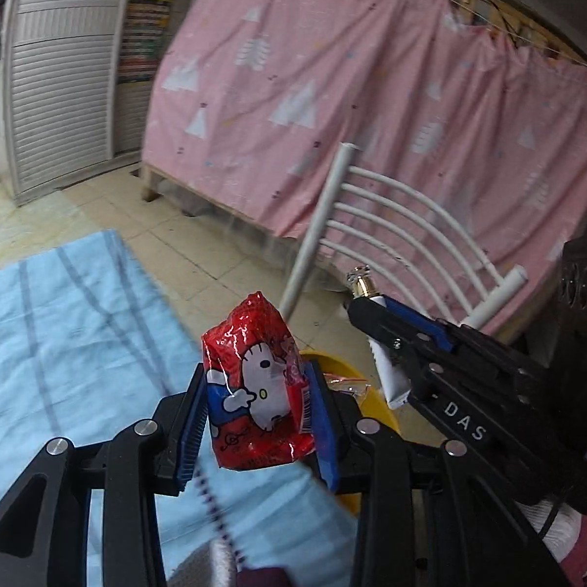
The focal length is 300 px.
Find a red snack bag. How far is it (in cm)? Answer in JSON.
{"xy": [257, 384], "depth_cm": 10.3}
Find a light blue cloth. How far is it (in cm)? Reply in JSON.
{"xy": [66, 342], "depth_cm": 19.3}
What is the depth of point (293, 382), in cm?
10.5
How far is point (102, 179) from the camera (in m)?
1.75
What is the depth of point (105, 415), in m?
0.17
